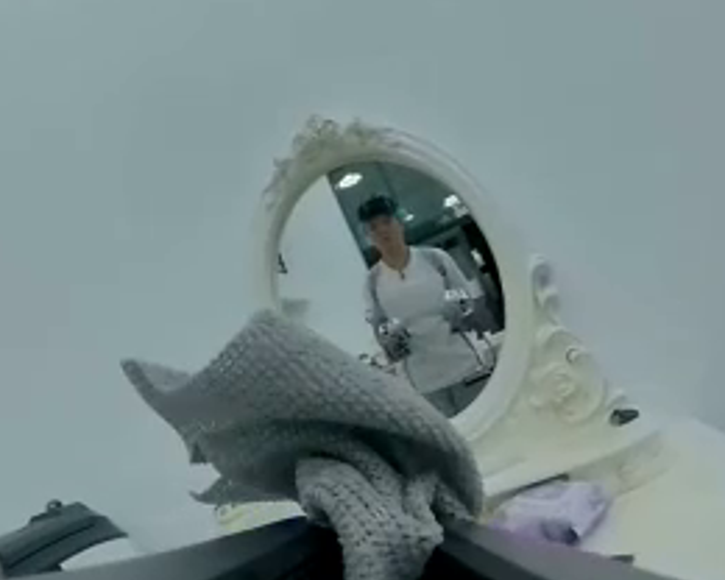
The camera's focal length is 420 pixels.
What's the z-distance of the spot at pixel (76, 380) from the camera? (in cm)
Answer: 97.6
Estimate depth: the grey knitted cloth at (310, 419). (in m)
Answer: 0.096
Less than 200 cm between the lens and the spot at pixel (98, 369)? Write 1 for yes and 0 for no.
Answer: 1
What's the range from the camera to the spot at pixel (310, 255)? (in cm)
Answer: 91.4
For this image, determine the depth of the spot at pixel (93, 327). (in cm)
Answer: 96.6
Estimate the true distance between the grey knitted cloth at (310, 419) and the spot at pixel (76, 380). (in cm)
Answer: 116.3
